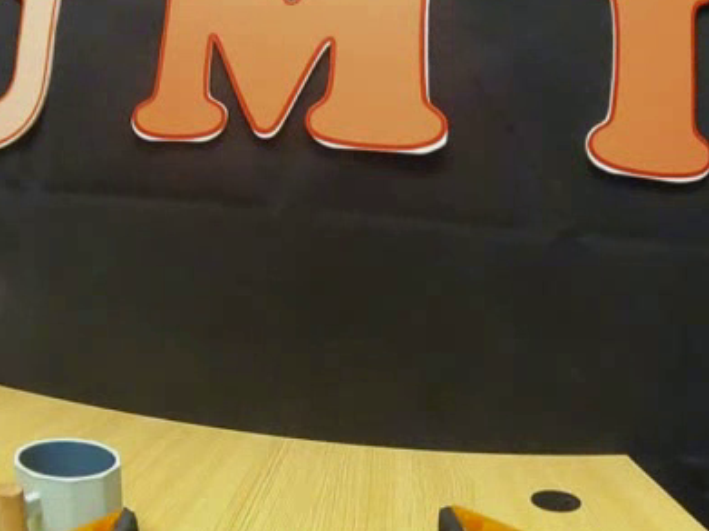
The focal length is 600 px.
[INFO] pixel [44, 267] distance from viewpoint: 66.6 centimeters
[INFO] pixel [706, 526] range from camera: 57.2 centimeters
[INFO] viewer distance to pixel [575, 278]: 56.8 centimeters
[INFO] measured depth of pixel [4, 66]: 64.3 centimeters
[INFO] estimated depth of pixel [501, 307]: 58.6 centimeters
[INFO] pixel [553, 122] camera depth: 54.6 centimeters
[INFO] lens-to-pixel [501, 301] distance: 58.5 centimeters
